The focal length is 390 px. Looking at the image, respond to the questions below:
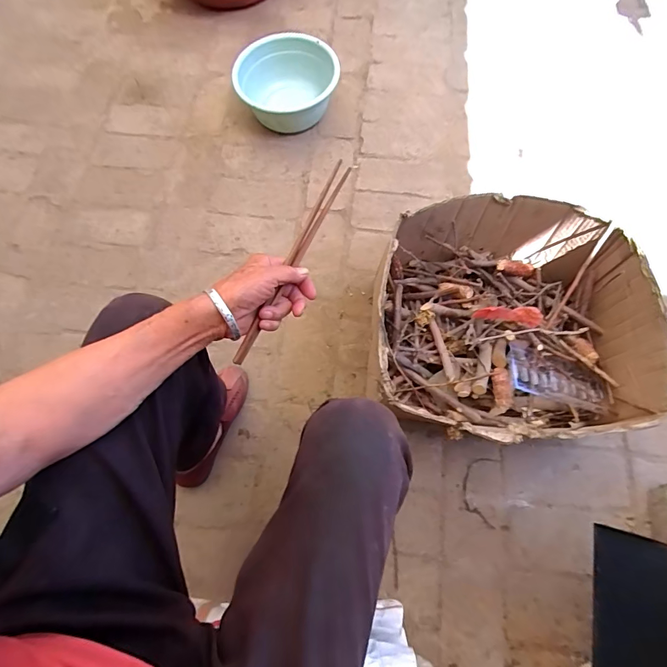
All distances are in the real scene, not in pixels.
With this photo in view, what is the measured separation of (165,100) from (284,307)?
99.4 centimetres

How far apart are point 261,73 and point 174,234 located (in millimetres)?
501

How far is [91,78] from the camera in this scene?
3.590 ft

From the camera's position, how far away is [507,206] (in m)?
0.720

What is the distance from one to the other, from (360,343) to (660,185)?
0.891m

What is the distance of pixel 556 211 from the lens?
71.6cm

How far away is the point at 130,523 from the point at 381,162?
37.91 inches

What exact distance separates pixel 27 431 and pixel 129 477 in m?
0.104

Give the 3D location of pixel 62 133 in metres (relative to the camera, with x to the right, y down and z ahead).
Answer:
(-0.734, -0.544, 1.053)

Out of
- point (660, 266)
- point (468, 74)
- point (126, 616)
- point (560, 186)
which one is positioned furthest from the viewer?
point (468, 74)

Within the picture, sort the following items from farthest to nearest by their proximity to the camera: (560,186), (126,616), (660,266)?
(560,186)
(660,266)
(126,616)

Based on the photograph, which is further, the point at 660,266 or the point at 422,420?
the point at 660,266

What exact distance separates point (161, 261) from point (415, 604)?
903mm

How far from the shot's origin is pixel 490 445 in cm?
80.4

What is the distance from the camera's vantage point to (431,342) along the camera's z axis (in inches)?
30.79

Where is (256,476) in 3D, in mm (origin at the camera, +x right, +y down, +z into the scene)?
(-154, 288, 780)

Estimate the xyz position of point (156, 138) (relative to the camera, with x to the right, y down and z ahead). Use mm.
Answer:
(-484, -536, 1064)

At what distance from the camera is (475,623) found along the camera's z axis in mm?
696

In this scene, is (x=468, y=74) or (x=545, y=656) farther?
(x=468, y=74)

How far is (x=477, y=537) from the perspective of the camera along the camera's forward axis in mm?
740

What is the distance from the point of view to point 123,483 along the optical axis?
382 mm

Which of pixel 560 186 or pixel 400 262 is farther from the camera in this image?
pixel 560 186

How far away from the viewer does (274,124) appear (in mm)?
1035
